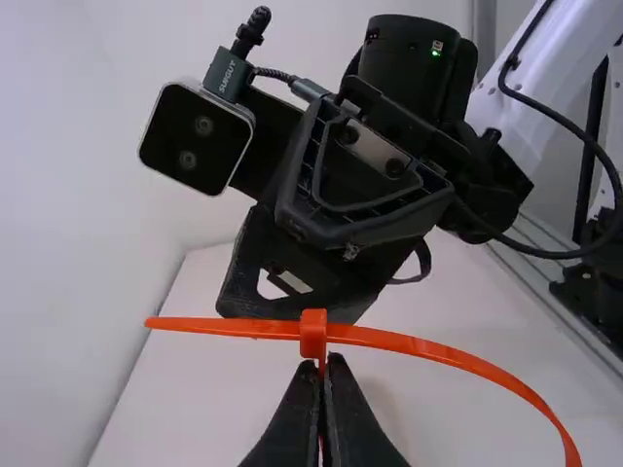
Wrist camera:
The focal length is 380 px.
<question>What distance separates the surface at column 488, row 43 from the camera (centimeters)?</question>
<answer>80.3 centimeters</answer>
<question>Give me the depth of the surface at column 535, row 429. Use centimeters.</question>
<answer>42.0 centimeters</answer>
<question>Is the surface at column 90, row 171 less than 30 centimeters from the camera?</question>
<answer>no</answer>
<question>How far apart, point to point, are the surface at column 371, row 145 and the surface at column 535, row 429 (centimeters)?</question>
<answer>43.2 centimeters</answer>
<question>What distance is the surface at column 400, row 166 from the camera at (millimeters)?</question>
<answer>144 millimeters</answer>
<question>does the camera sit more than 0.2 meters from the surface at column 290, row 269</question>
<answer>no</answer>
